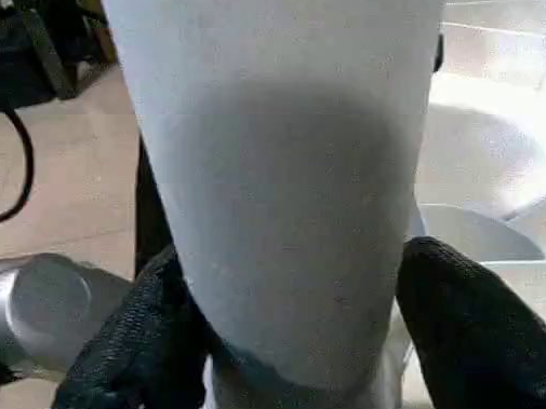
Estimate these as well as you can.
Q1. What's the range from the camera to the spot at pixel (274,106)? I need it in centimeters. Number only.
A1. 5.9

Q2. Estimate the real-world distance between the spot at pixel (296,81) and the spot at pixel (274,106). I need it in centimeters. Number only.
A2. 0.4

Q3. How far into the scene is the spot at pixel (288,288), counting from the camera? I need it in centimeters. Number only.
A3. 7.5

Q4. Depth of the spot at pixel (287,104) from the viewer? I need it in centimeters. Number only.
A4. 5.9

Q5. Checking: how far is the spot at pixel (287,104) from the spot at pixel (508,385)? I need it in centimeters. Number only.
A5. 5.4

